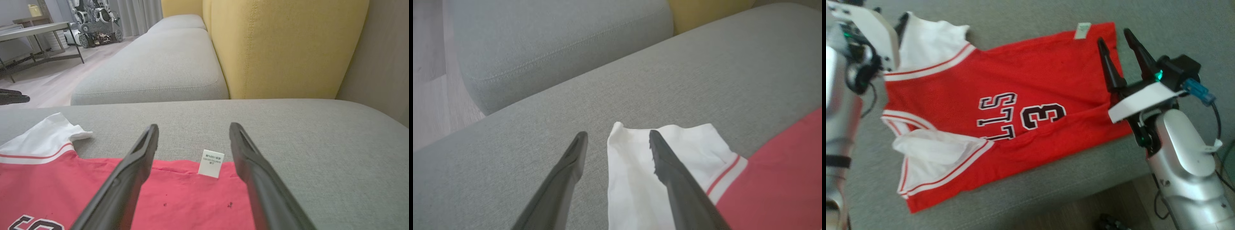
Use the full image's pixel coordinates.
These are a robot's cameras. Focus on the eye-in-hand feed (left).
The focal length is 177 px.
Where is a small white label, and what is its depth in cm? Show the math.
Location: (212, 163)
Opposite edges: (208, 176), (214, 151)
Apparent span = sqrt((214 - 208)**2 + (176 - 151)**2) = 26 px
True span ~ 3.1 cm
Distance from the camera = focal length * true span / apparent span = 177 * 3.1 / 26 = 21.1 cm
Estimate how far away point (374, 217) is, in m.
0.173
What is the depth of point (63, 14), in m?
3.276
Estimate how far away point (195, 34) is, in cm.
117.4
